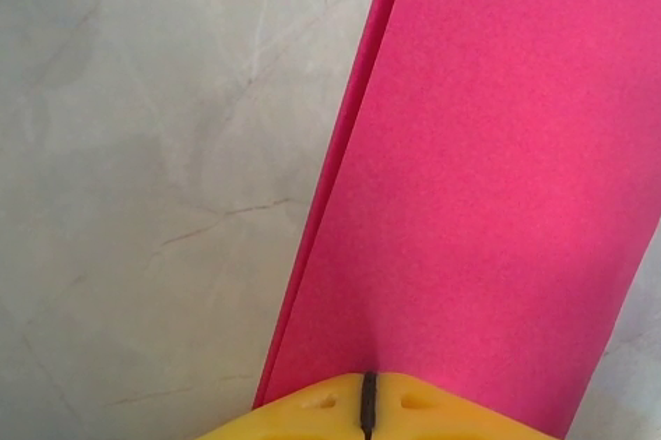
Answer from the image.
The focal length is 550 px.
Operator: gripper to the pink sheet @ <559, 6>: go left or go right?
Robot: Right
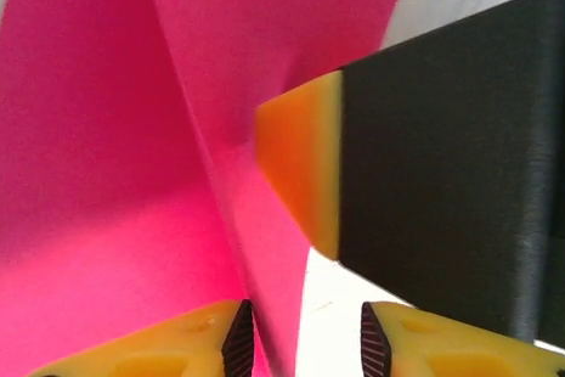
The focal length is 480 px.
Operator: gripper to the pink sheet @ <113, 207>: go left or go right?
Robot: Left
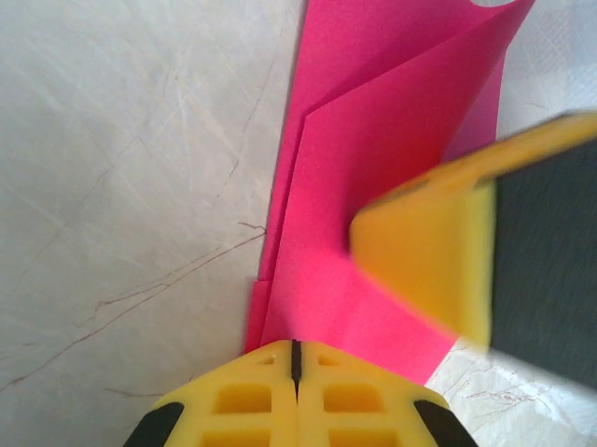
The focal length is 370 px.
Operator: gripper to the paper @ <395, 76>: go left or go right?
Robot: Right
